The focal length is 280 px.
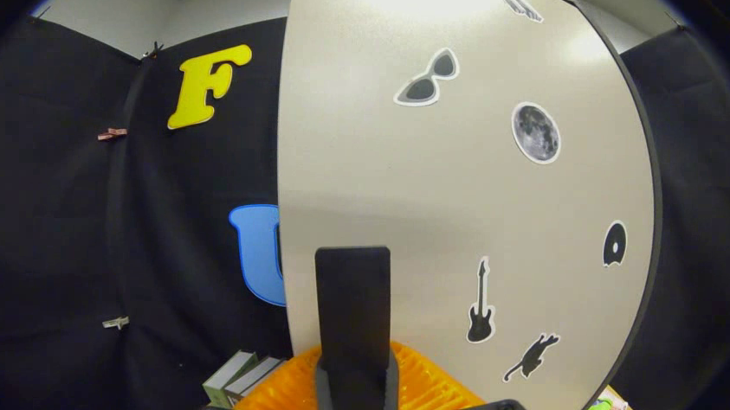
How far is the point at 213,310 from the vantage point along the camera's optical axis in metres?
0.66

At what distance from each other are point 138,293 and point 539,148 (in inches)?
41.51

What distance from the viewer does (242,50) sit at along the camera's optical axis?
0.70 m

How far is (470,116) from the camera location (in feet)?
0.55

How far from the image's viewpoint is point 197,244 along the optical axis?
69.9 cm

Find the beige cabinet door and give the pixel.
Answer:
(455, 184)

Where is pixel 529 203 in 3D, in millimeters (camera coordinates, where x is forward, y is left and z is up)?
(166, -109, 3)

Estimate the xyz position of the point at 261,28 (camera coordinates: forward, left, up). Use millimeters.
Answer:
(702, 323, 661)

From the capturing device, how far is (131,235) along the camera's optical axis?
693 millimetres

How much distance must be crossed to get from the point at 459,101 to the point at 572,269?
159mm

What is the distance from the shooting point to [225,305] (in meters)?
0.67

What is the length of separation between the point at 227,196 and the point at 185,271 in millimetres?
279

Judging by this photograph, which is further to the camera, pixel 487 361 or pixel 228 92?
pixel 228 92

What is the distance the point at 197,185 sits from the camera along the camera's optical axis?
70.0cm

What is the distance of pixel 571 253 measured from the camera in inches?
6.44

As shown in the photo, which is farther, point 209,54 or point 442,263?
point 209,54

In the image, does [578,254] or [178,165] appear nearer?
[578,254]

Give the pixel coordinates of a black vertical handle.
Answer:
(353, 288)

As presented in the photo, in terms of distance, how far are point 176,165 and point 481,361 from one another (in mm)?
890
